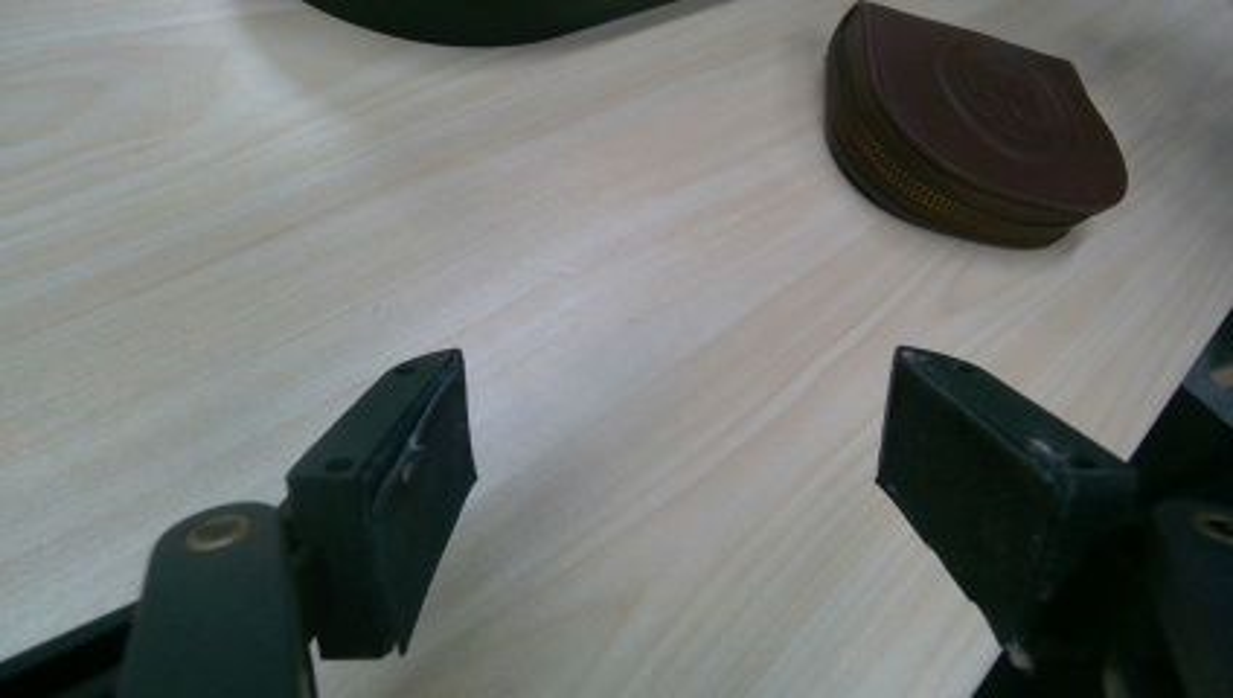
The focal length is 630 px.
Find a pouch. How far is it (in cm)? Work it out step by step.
Pixel: (969, 132)
Edges: (827, 96), (1127, 178)
Span in pixels = sqrt((1127 - 827)^2 + (178 - 96)^2) = 311 px
Real span: about 11.0 cm
Depth = focal length * real span / span in pixels = 630 * 11.0 / 311 = 22.3 cm
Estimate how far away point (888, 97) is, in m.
0.203
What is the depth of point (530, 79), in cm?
20.2
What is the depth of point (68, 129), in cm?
15.3
